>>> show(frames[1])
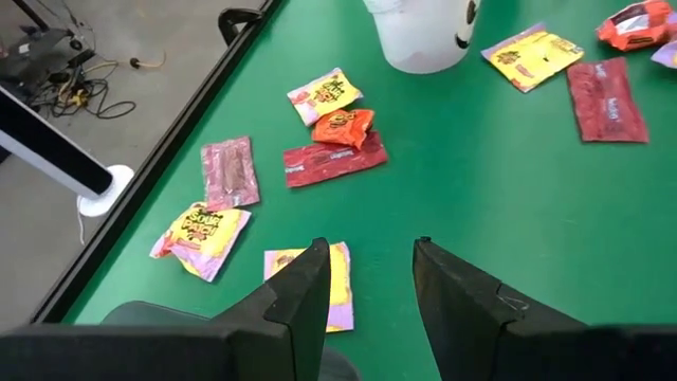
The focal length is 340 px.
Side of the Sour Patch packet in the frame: left.
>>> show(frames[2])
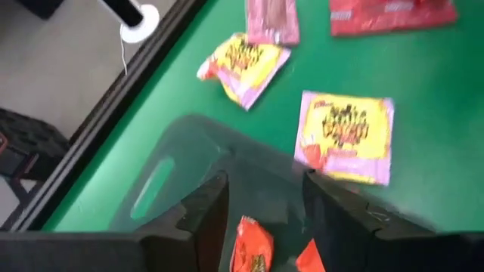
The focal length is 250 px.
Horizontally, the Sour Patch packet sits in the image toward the right.
